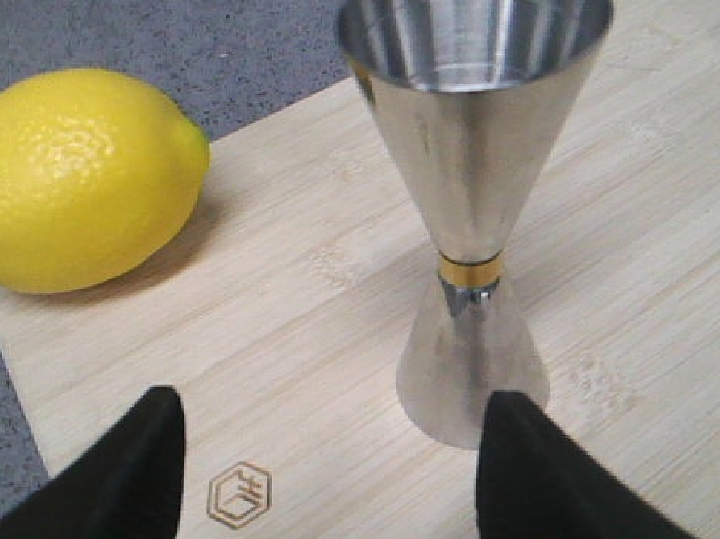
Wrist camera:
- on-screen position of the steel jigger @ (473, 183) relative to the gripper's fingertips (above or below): above
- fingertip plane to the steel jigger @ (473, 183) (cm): 3.3
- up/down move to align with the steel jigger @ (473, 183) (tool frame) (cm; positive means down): -3.1
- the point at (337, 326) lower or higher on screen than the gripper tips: higher
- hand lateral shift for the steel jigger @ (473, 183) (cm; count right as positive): 2.6
